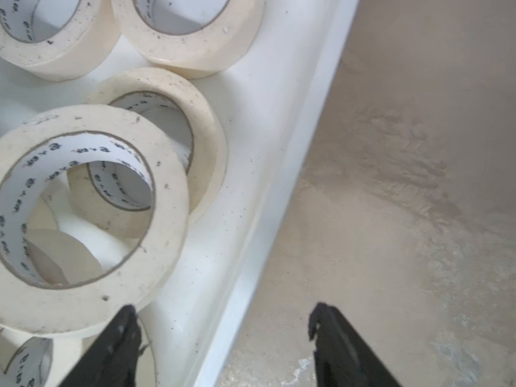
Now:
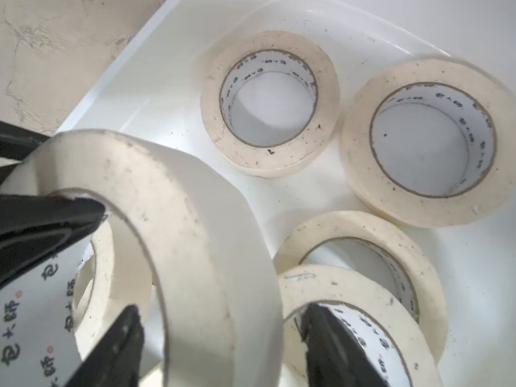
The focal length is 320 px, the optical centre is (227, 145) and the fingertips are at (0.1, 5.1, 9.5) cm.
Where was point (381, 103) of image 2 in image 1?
out of view
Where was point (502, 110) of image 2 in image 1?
out of view
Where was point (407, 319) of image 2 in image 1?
[152, 130]
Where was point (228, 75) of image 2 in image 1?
out of view
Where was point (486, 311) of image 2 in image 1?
[274, 126]
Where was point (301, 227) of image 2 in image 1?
[87, 100]
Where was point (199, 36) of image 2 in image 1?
out of view
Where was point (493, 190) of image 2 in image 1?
[237, 8]
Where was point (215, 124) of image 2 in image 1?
out of view
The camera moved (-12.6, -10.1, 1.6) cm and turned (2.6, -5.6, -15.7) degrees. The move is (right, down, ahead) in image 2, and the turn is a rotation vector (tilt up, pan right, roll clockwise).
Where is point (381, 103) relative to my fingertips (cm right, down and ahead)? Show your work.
Same point in image 1: out of view, so can't triangulate
Depth by eye: about 24.5 cm
Right of the camera: about 11.8 cm
Down from the camera: about -3.0 cm
Offset = (right, down, depth) - fingertips = (11.8, -3.0, 24.5) - (0.1, 5.1, 9.5) = (11.7, -8.1, 15.0) cm
Between the fingers? no
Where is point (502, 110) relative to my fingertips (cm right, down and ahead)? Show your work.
Same point in image 1: out of view, so can't triangulate
Depth by eye: about 22.4 cm
Right of the camera: about 19.3 cm
Down from the camera: about -2.3 cm
Offset = (right, down, depth) - fingertips = (19.3, -2.3, 22.4) - (0.1, 5.1, 9.5) = (19.2, -7.4, 12.9) cm
Between the fingers? no
